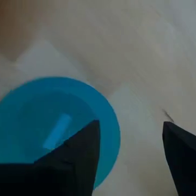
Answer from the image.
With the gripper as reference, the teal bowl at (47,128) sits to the left.
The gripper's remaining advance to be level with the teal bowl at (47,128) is 7.8 centimeters.
